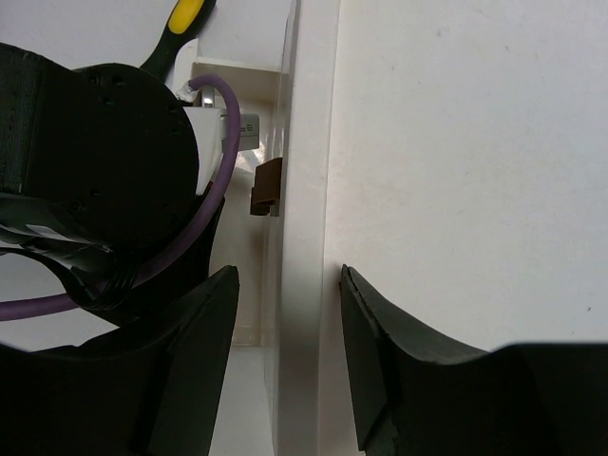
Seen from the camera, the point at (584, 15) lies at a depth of 17.0 cm.
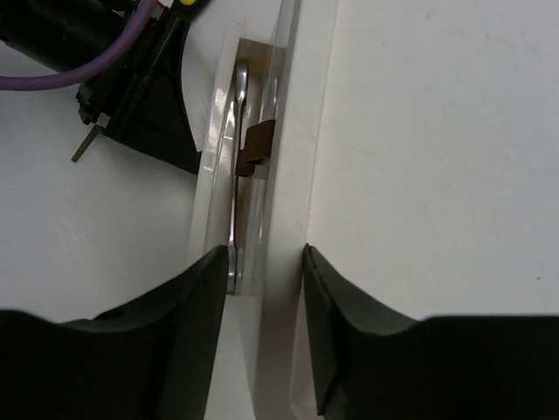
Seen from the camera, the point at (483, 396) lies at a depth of 3.0 cm.
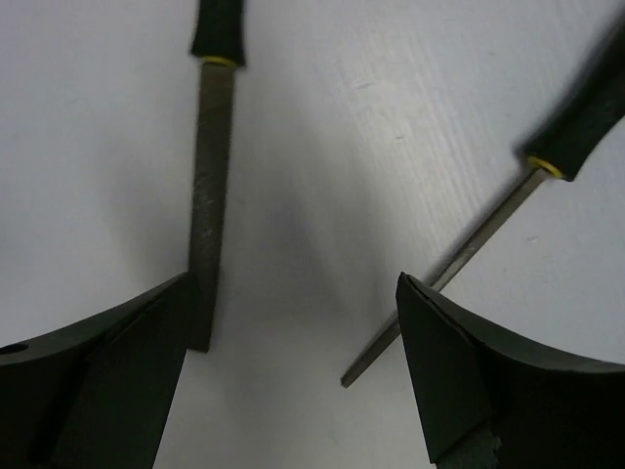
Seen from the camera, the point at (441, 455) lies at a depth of 10.0 cm.
